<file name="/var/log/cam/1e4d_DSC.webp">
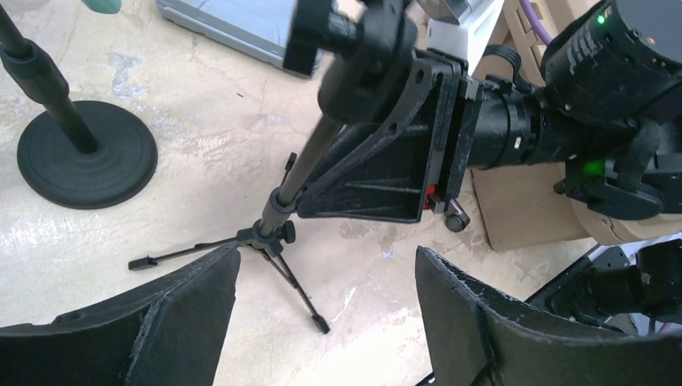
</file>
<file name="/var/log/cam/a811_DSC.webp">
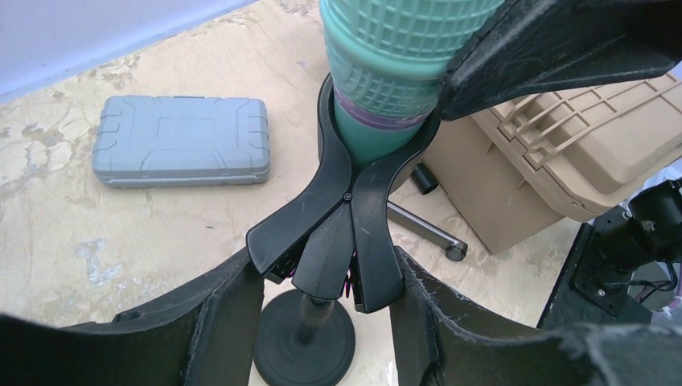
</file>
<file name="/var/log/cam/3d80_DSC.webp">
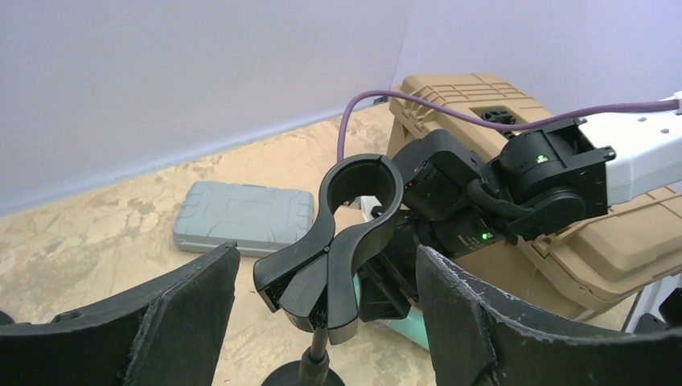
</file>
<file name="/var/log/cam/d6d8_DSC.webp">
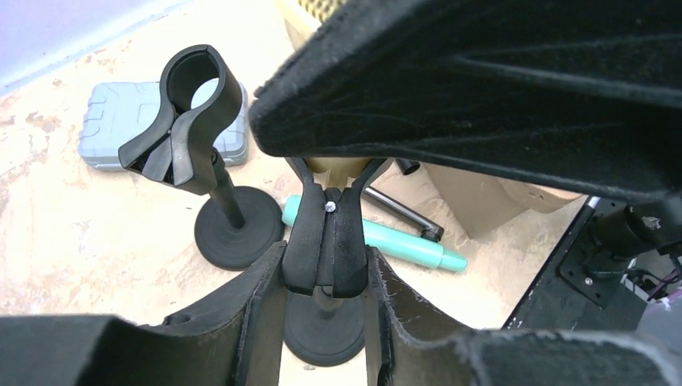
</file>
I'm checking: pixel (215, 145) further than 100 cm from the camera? No.
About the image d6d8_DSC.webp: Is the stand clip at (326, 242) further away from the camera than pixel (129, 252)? No.
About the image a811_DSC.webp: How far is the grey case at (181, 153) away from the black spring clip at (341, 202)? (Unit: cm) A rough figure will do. 35 cm.
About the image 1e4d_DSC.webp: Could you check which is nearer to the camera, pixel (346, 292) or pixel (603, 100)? Pixel (603, 100).
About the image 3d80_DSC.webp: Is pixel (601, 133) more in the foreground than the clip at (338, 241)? No.
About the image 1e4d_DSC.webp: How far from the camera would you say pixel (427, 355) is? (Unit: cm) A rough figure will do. 39 cm.
